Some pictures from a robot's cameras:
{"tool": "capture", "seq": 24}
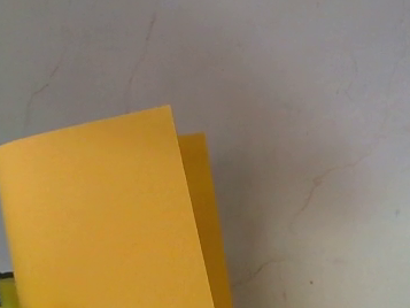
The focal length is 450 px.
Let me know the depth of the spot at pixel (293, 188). 22.7 cm
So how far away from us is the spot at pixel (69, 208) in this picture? 18.4 cm
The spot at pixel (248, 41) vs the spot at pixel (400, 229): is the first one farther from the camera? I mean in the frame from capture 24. Yes
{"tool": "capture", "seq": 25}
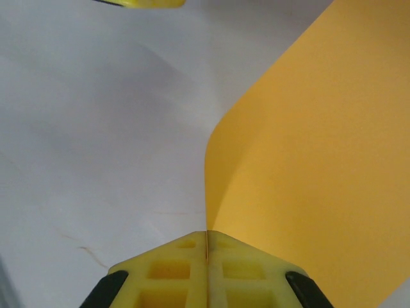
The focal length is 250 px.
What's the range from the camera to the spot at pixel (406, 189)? 10.8 cm
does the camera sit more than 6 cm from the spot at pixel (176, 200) Yes
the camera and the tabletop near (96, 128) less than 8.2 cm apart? No
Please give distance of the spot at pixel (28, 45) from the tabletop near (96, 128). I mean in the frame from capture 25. 15.9 cm
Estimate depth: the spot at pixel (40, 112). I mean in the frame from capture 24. 42.4 cm
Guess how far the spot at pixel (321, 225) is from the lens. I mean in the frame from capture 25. 11.8 cm
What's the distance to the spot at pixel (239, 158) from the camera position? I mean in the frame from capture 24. 25.3 cm
